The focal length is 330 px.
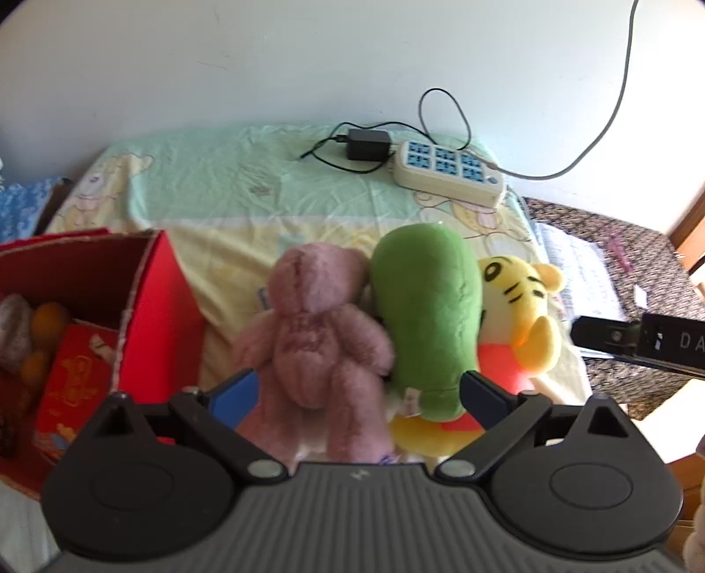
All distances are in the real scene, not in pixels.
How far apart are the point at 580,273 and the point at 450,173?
1.224 feet

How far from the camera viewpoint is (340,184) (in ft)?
1.46

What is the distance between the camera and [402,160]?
44.3 centimetres

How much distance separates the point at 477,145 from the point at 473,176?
0.18m

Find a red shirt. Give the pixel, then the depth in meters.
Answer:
(504, 366), 0.229 meters

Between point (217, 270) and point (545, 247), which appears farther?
point (545, 247)

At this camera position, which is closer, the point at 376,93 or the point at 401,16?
the point at 401,16

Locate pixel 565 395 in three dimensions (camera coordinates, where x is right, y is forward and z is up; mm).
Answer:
(221, 297, -112)

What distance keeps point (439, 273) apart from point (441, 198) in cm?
29.8

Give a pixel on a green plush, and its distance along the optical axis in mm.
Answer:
(428, 309), 194 mm

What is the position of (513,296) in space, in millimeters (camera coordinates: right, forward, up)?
(121, 244, -3)

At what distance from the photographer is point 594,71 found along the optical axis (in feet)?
1.38

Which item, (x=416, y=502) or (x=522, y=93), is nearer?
(x=416, y=502)

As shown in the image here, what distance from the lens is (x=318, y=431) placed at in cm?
20.4

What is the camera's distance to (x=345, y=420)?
185mm

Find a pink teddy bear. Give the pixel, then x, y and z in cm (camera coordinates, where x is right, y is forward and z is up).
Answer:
[313, 335], at (-3.0, 19.8, -2.6)

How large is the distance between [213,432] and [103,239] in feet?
0.69

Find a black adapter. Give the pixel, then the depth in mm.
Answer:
(368, 143), 465 mm

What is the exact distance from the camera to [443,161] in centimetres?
45.4

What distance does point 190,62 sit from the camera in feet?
1.32

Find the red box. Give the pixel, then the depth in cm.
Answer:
(154, 318), 18.5 cm

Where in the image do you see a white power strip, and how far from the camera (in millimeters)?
(450, 172), 442 millimeters

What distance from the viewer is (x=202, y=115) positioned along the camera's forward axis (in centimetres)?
49.6
